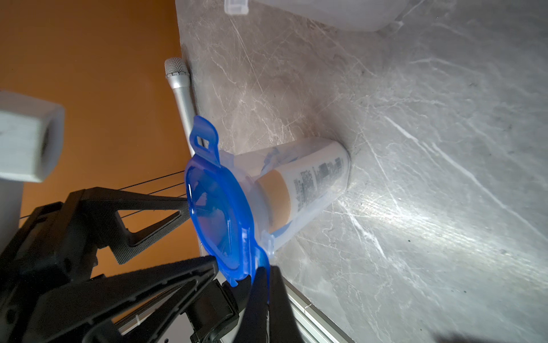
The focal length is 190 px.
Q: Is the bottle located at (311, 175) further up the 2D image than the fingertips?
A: Yes.
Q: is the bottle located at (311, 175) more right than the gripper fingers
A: yes
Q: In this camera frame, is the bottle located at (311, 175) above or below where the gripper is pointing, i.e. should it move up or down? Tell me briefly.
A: Looks like up.
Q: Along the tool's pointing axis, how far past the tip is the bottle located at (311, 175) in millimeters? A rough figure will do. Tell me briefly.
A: 78 mm more.
